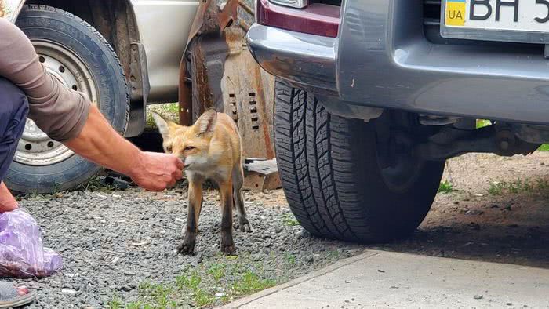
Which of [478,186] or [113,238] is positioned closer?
[113,238]

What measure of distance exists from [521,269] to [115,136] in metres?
1.70

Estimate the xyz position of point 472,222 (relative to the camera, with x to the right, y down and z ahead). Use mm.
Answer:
(984, 337, 9969)

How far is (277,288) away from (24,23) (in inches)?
172

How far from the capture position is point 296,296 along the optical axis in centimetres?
691

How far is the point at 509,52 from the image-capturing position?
6.57 m

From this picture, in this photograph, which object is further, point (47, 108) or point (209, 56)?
point (209, 56)

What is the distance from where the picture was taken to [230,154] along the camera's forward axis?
941 cm

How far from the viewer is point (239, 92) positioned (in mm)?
12148

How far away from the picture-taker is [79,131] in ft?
22.0

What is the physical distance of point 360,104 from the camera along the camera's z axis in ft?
22.9

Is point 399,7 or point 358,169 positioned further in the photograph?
point 358,169

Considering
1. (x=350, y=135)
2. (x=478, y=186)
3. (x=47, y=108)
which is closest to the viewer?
(x=47, y=108)

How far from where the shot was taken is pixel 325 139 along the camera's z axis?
8.15 metres

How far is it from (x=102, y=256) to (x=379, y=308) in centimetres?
222

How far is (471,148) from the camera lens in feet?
26.9

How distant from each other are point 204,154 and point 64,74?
247cm

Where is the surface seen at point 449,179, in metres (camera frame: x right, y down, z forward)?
(1.08, 0.15, 12.34)

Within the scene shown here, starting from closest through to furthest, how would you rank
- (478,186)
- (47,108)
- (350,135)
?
(47,108) < (350,135) < (478,186)

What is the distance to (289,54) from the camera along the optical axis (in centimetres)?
714

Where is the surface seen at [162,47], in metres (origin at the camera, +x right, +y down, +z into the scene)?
(-0.69, -0.66, 12.41)

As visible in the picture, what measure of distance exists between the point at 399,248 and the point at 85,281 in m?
1.70

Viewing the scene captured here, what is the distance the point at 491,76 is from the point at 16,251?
2178 millimetres
